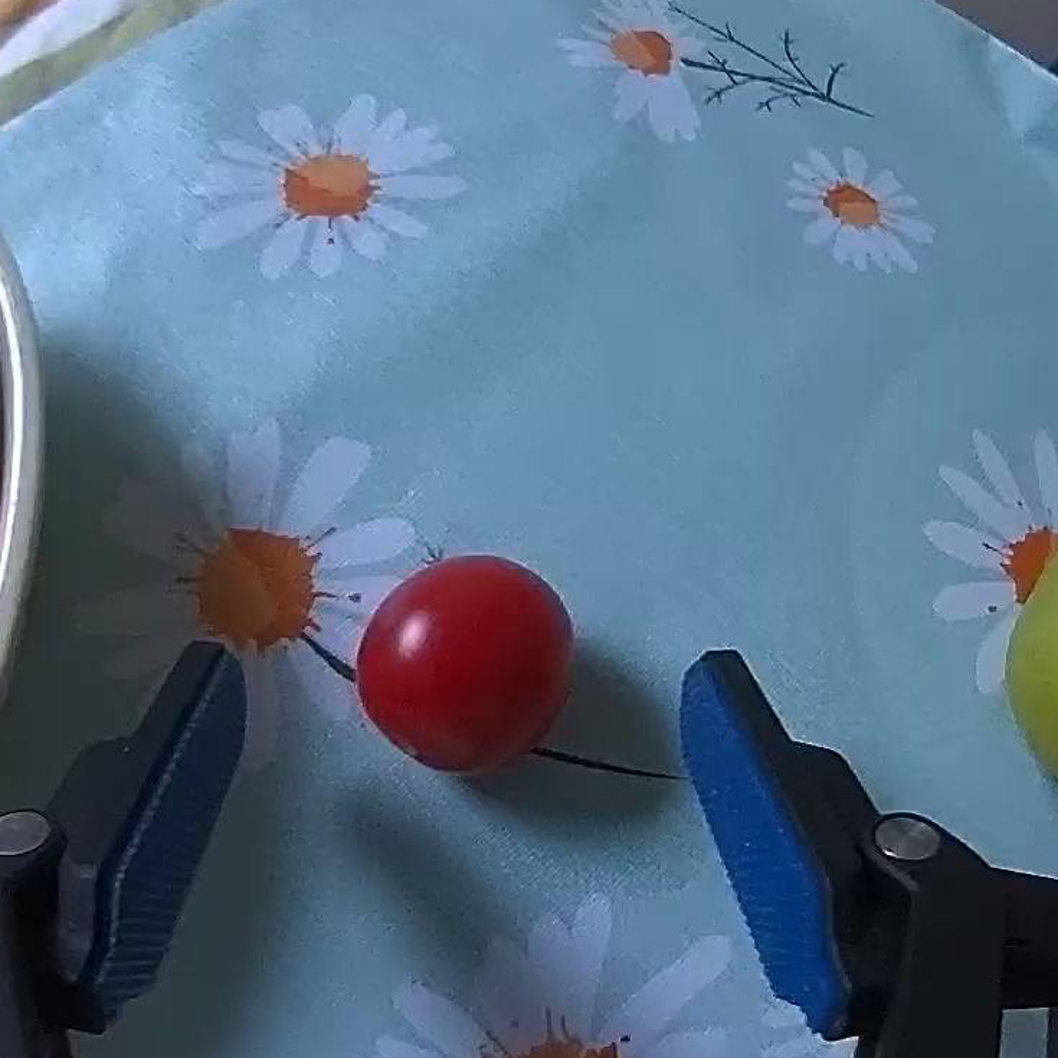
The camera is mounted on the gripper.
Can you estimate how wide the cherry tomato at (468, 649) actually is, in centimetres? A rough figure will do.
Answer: About 3 cm, judging by the image.
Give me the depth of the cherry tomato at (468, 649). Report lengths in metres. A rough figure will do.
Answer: Maybe 0.12 m.
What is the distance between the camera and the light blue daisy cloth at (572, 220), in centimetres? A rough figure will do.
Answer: Somewhere near 19 cm.
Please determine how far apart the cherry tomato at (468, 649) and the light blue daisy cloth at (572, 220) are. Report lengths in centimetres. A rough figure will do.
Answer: The distance is about 11 cm.
